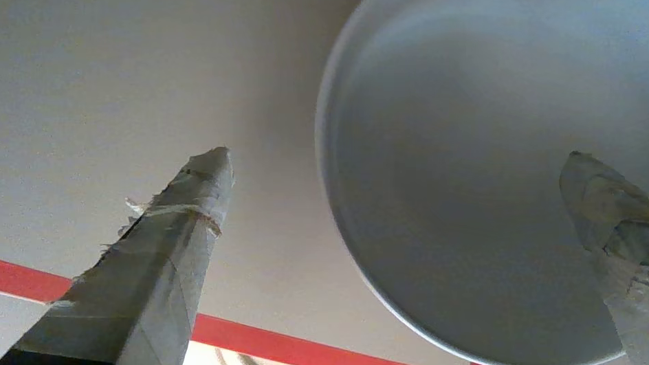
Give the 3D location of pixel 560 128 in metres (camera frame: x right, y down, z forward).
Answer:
(0.081, -0.019, 0.148)

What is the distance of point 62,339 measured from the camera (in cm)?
7.0

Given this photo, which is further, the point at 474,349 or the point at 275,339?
the point at 275,339

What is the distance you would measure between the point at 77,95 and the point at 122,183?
33mm

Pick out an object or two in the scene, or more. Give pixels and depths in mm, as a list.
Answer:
- dish [518, 150]: 154 mm

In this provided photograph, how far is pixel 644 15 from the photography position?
12.7 centimetres

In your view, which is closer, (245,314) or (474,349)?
(474,349)

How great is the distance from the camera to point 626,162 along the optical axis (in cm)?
13.5

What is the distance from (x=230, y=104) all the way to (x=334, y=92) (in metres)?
0.058

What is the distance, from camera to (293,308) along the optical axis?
157 millimetres

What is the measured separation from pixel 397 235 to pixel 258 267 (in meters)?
0.049

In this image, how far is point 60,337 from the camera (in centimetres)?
7.0

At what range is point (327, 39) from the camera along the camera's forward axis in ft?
0.554

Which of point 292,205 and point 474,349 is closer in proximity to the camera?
point 474,349

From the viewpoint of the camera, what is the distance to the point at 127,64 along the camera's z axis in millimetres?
160

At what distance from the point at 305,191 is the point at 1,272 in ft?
0.332

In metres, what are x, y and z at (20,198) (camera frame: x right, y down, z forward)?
(-0.099, 0.005, 0.153)

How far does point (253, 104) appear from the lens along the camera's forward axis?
0.163 m
